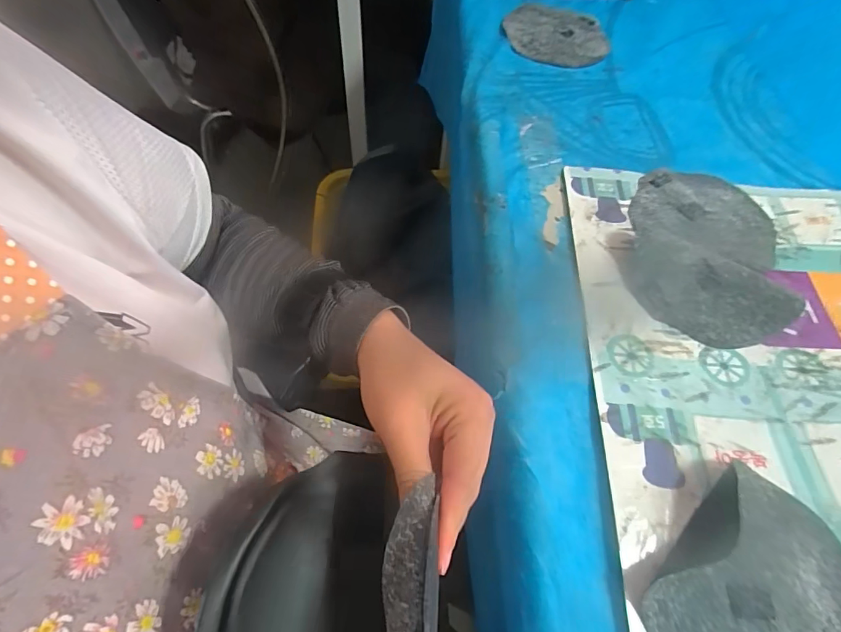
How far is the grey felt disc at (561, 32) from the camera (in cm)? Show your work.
Endpoints: (500, 26), (610, 48)
Physical span ≈ 16.3 cm
Apparent span = √((610 - 500)² + (48 - 26)²) = 112 px
Focal length ≈ 450 px
Depth = focal length × physical span / apparent span = 450 × 16.3 / 112 = 65.5 cm
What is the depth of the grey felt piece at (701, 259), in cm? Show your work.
Endpoints: (635, 299), (802, 299)
Physical span ≈ 16.6 cm
Apparent span = 802 - 635 = 167 px
Depth = focal length × physical span / apparent span = 450 × 16.6 / 167 = 44.7 cm
